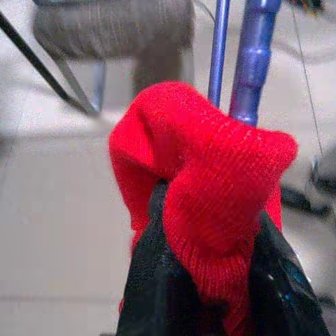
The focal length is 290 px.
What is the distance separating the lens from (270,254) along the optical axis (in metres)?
0.06

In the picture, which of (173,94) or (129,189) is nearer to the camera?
(173,94)

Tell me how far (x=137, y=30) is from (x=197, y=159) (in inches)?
29.22

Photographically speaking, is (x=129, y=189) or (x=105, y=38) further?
(x=105, y=38)

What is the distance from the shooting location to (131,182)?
10.9 centimetres

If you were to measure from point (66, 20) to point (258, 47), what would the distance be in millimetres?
767

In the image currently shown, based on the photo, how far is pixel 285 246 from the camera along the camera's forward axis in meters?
0.07

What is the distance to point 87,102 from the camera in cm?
97.6

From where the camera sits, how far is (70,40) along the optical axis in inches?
28.54

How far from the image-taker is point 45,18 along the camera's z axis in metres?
0.71

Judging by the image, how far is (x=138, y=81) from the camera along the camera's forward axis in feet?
3.59

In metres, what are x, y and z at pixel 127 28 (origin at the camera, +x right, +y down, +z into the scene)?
(-0.100, -0.347, 0.703)

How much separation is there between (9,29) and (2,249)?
66.3cm

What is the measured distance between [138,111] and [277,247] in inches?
2.17

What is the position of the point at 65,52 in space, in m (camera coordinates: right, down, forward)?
(-0.272, -0.308, 0.756)

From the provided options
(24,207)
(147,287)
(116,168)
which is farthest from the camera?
(24,207)

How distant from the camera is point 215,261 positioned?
0.184 ft

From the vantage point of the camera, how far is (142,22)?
0.69 meters

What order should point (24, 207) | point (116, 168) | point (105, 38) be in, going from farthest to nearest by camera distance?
point (24, 207), point (105, 38), point (116, 168)

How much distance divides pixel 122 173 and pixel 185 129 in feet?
0.17

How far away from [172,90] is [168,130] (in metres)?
0.01

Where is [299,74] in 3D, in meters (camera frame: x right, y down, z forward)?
(0.497, -0.355, 1.041)
